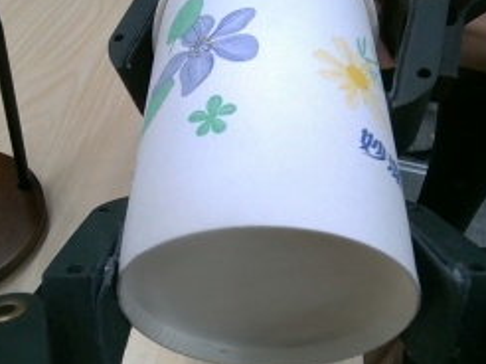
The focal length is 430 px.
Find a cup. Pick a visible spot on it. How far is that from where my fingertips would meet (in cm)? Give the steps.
Where the fingertips would meet: pixel (254, 224), depth ~ 11.2 cm
Cup: pixel (267, 171), depth ~ 6.3 cm
Forward = object depth - fingertip depth = 6.3 - 11.2 = -4.9 cm
Right of the fingertips ~ -0.3 cm
Down from the fingertips ~ -1.1 cm
Distance = sqrt(forward**2 + right**2 + down**2) = sqrt((-4.9)**2 + (-0.3)**2 + (-1.1)**2) = 5.0 cm
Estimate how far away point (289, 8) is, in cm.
7.9
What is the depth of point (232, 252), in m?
0.064
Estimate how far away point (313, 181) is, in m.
0.063
